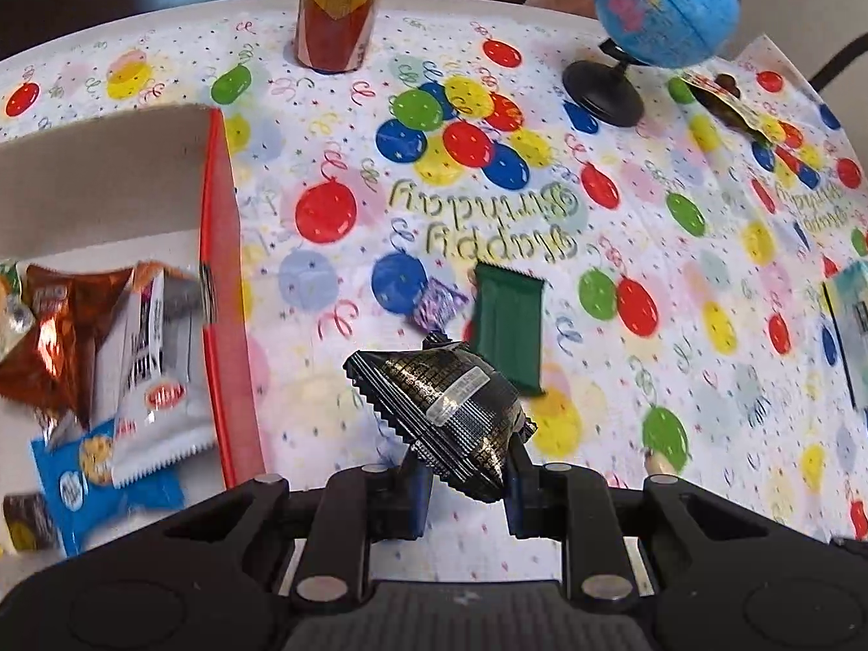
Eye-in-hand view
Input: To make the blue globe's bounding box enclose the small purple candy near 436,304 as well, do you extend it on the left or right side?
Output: left
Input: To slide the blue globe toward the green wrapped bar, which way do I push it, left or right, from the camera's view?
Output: left
